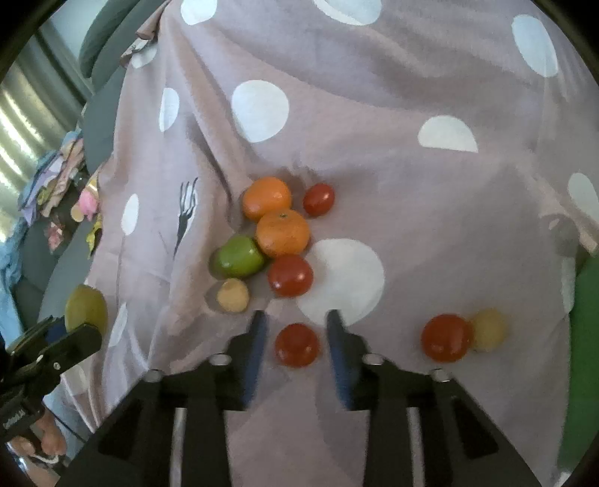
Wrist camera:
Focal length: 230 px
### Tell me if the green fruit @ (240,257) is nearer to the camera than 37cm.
yep

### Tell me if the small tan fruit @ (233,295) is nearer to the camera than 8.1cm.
nope

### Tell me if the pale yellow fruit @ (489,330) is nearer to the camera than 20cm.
yep

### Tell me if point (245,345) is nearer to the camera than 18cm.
yep

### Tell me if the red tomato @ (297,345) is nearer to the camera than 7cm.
nope

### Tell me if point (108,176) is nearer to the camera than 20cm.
nope

